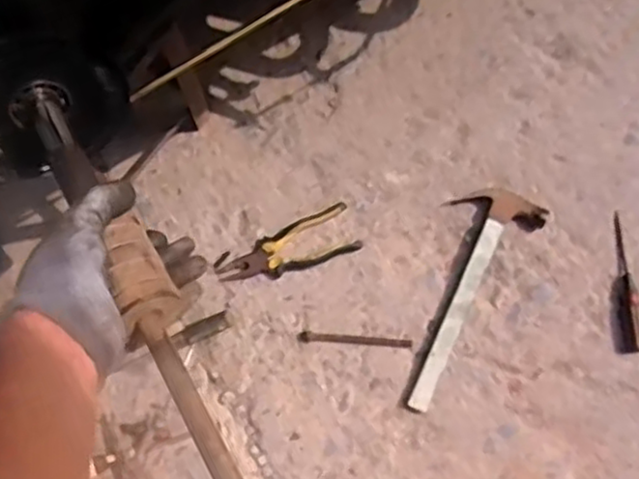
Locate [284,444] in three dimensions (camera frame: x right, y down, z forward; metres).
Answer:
(-0.048, 0.285, 1.002)

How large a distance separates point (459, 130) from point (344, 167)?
18.0 centimetres

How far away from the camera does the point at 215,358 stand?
1020 millimetres

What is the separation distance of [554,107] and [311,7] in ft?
1.310

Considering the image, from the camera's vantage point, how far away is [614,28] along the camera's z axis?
3.621ft

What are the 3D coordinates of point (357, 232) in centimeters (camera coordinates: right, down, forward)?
(5.5, -1.1, 105.9)

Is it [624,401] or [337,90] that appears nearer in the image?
[624,401]

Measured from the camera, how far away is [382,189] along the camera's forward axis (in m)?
1.068

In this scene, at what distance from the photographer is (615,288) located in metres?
1.028

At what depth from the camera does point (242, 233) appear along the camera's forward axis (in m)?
1.060

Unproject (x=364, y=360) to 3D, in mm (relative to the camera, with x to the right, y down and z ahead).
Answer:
(64, 171, 1015)

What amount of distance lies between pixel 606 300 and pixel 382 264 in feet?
1.059

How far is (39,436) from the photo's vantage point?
0.337m

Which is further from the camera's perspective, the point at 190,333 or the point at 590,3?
the point at 590,3

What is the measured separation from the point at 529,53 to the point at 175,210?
1.913ft

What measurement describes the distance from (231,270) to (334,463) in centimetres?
30.3

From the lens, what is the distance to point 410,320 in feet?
3.392

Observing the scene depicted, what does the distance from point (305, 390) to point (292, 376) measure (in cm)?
2.8

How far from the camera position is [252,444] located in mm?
995

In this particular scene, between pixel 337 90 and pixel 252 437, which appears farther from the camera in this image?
pixel 337 90

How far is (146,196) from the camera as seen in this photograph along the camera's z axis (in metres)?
1.076
